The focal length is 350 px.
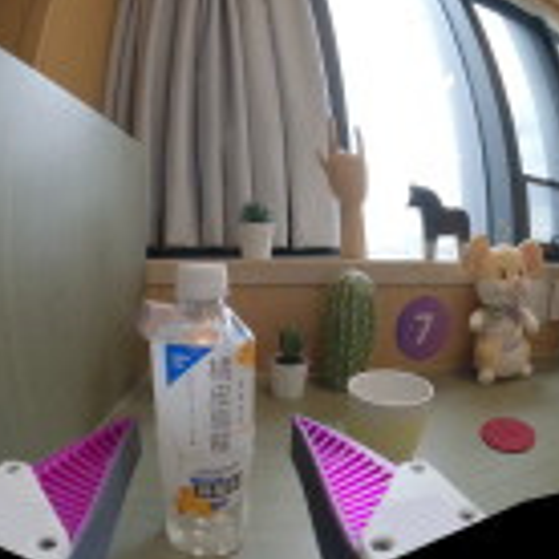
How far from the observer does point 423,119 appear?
120.7 centimetres

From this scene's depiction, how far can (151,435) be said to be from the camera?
1.251 ft

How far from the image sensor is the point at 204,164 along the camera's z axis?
831 millimetres

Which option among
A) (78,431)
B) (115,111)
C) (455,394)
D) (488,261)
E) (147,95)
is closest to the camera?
(78,431)

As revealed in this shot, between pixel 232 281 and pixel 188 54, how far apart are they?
647 millimetres

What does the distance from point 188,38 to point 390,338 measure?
887 mm

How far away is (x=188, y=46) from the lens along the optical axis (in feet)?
2.564

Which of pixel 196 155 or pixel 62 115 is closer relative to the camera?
pixel 62 115

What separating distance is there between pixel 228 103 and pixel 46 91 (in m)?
0.648

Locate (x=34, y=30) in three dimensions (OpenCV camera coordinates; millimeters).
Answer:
(-534, -603, 516)

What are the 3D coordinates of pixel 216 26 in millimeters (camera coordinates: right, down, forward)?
(-141, -728, 815)

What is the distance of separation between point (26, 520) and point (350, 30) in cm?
154.2

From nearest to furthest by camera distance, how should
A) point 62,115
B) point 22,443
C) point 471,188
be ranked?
point 22,443 → point 62,115 → point 471,188

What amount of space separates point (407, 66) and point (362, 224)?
97.0 cm

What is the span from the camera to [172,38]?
818 mm

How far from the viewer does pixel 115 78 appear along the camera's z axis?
86.8 centimetres

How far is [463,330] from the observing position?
618 millimetres

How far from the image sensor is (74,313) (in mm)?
341

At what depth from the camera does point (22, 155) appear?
0.755ft

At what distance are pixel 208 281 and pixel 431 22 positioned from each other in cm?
173.3

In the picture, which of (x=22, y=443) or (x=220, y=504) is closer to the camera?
(x=220, y=504)

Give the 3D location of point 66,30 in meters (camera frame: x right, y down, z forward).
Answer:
(-0.501, -0.652, 0.609)

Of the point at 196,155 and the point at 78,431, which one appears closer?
the point at 78,431
